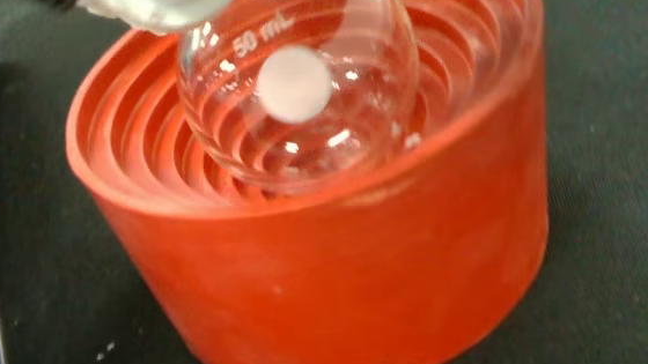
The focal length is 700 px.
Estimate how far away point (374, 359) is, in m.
0.132
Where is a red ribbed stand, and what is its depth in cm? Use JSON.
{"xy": [348, 287], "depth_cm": 11.7}
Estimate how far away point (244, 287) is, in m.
0.119
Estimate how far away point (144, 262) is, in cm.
13.1
